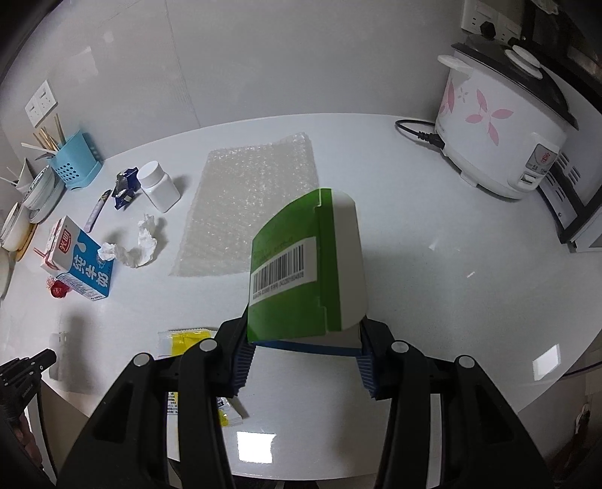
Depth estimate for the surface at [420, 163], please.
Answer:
328 millimeters
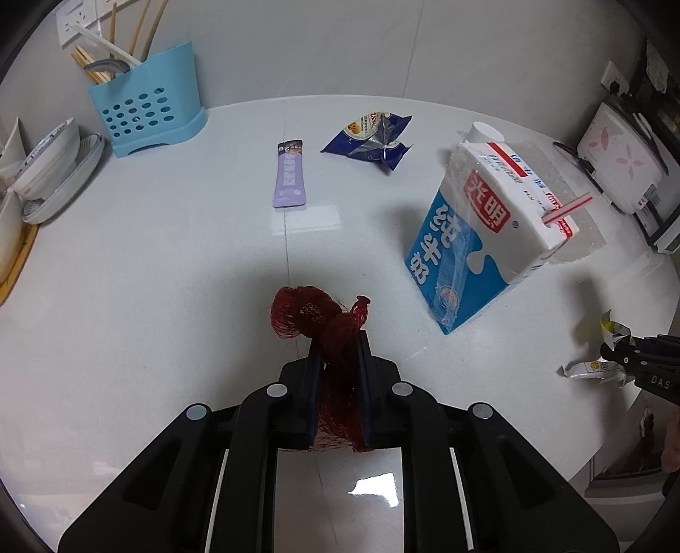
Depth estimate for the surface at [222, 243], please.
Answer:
193 millimeters
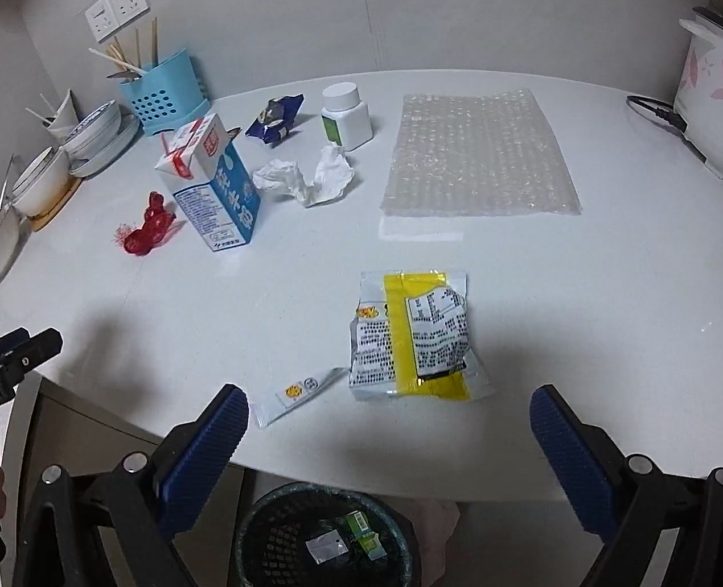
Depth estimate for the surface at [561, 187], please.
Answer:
279 millimeters
